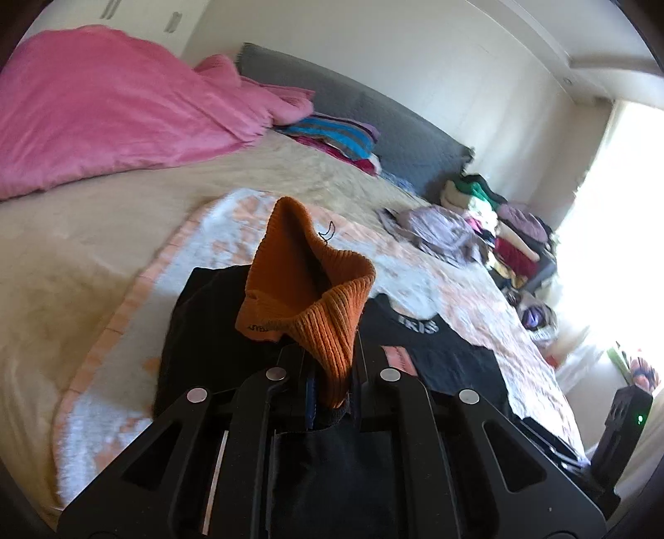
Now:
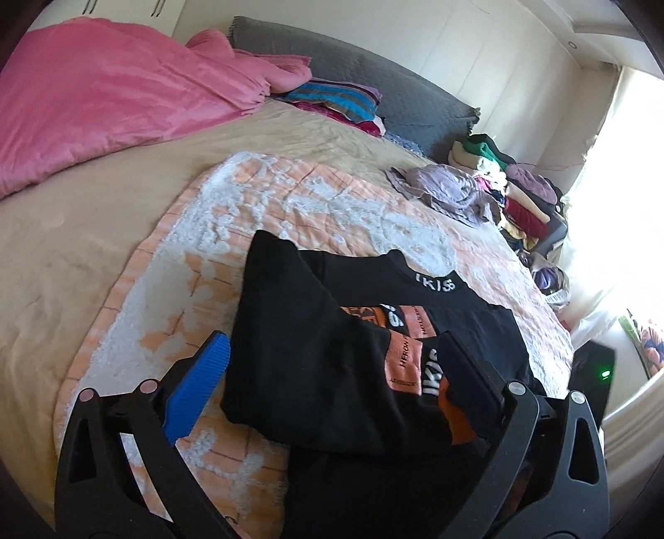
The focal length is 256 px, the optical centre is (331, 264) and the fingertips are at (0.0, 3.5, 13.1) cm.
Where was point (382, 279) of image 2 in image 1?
[367, 321]
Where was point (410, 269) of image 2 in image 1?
[395, 312]
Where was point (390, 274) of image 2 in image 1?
[375, 317]
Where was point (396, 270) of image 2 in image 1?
[382, 313]
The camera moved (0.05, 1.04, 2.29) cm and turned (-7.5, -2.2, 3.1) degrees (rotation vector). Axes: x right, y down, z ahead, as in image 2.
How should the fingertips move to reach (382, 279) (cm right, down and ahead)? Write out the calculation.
Same point in image 1: (367, 321)
Lens distortion: small
Corrected for the turn = (367, 321) rotated by (7.5, 2.2, -3.1) degrees = (378, 285)
Shift in y = 285 - 279 = 6 px, too small to triangulate
Estimated depth ≈ 31.3 cm
Right of the camera = (x - centre x) * depth / focal length = (382 - 331) * 31.3 / 256 = 6.2 cm
Down from the camera = (y - centre y) * depth / focal length = (279 - 264) * 31.3 / 256 = 1.8 cm
From the fingertips = (right, down, depth) - fingertips = (6.2, 1.8, 31.3) - (0.0, 3.5, 13.1) = (6.2, -1.7, 18.2) cm
Would closing now pinch that exact spot? no
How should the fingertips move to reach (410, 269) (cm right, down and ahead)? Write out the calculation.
Same point in image 1: (395, 312)
Lens distortion: small
Corrected for the turn = (395, 312) rotated by (7.5, 2.2, -3.1) degrees = (406, 275)
Shift in y = 275 - 269 = 6 px, too small to triangulate
Estimated depth ≈ 36.2 cm
Right of the camera ≈ 11.5 cm
Down from the camera ≈ 0.8 cm
From the fingertips = (right, down, depth) - fingertips = (11.5, 0.8, 36.2) - (0.0, 3.5, 13.1) = (11.5, -2.7, 23.1) cm
Would closing now pinch that exact spot? no
